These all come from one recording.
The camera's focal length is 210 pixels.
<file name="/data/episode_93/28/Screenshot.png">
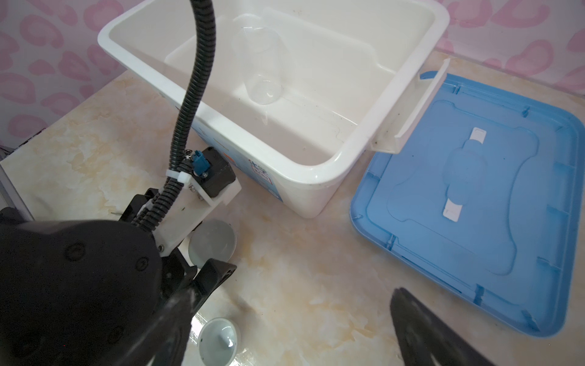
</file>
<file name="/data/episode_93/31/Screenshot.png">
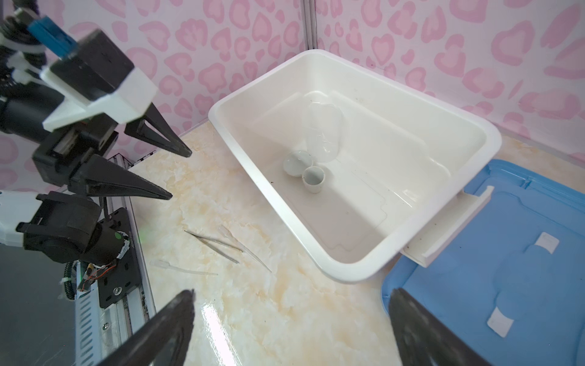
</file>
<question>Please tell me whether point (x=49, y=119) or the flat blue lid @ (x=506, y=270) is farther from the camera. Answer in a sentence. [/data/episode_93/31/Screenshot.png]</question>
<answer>That would be the flat blue lid @ (x=506, y=270).</answer>
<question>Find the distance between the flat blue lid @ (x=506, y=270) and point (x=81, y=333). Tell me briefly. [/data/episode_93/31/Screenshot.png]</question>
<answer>67.0 centimetres or so.</answer>
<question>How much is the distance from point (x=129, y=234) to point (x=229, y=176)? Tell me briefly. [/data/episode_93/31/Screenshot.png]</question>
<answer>Approximately 23.5 centimetres.</answer>
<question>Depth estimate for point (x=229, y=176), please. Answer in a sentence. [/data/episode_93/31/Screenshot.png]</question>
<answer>It's about 48.4 centimetres away.</answer>
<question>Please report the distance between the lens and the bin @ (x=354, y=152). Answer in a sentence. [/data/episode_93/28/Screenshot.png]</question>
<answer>That's 14.0 centimetres.</answer>
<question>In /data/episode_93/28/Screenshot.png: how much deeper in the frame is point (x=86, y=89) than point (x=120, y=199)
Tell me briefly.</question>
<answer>About 17.8 centimetres.</answer>
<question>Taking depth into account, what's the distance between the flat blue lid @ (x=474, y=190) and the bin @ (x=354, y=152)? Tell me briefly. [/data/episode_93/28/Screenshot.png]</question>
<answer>Best guess: 26.6 centimetres.</answer>
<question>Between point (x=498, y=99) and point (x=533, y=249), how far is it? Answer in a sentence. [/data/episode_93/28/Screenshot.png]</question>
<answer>It comes to 24.0 centimetres.</answer>
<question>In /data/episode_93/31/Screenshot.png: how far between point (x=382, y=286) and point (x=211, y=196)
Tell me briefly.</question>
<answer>Roughly 36.9 centimetres.</answer>
